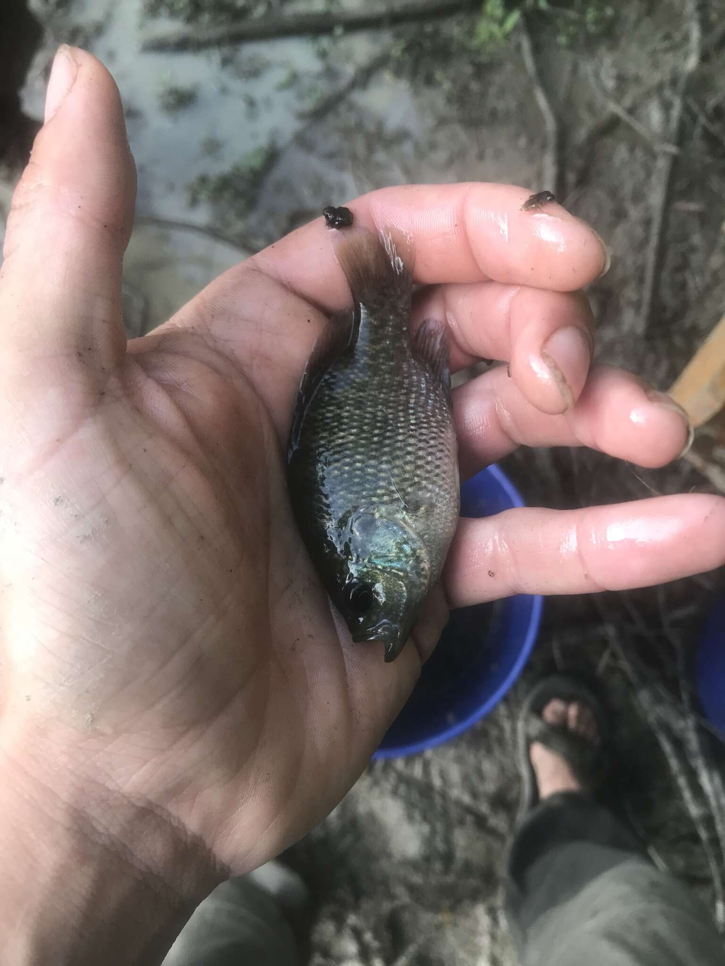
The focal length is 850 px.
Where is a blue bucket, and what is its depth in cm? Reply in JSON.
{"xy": [469, 648], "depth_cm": 91.7}
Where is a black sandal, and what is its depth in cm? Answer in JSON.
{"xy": [560, 738], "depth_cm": 91.8}
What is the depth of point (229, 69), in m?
1.086
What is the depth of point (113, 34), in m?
1.088
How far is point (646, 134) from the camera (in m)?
1.020
